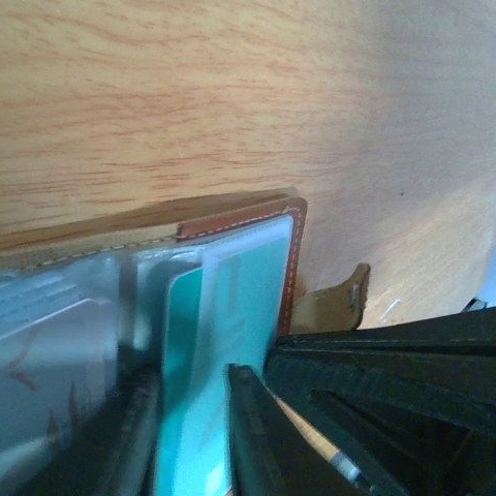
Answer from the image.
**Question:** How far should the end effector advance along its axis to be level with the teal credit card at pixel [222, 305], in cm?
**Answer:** That'd be 1.6 centimeters.

